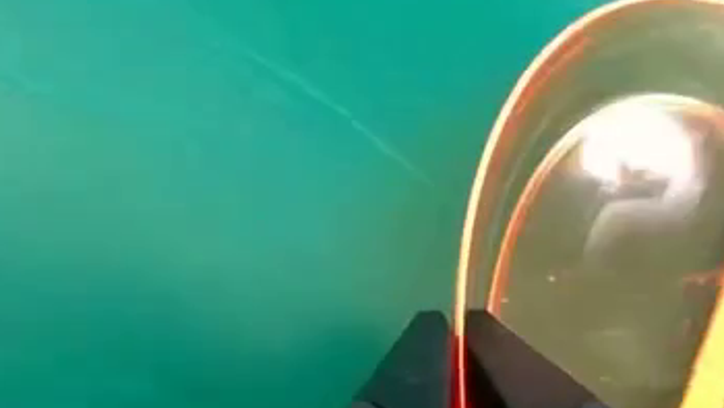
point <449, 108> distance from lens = 0.135 m
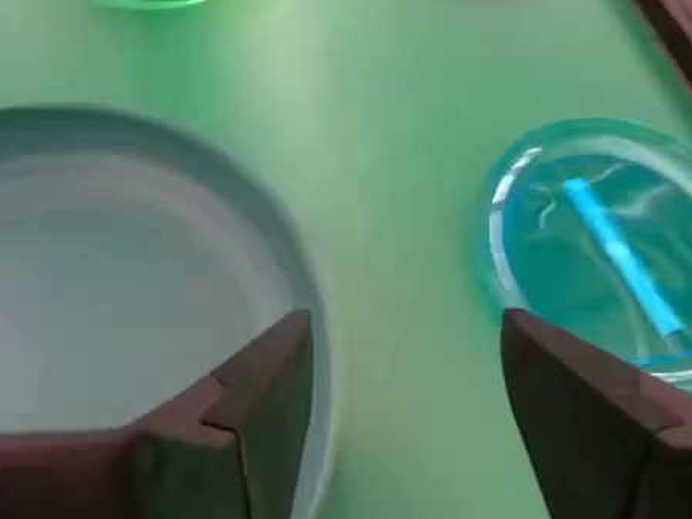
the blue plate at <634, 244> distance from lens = 0.251 m
